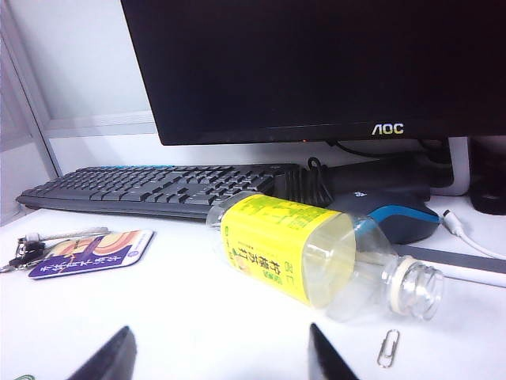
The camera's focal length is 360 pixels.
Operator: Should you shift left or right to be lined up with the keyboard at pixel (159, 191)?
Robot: left
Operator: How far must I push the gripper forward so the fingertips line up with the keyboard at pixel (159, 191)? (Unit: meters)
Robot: 0.326
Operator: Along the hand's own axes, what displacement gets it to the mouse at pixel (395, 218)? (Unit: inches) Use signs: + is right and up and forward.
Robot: (4.3, -3.2, 6.4)
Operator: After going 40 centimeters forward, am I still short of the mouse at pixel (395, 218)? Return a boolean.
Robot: false
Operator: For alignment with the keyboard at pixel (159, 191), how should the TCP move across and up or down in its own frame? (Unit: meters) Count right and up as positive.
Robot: (-0.124, -0.161)
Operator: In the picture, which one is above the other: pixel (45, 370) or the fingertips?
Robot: the fingertips
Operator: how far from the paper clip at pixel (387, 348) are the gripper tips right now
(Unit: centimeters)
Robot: 14.6
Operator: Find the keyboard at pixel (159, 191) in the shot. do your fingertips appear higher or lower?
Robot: lower
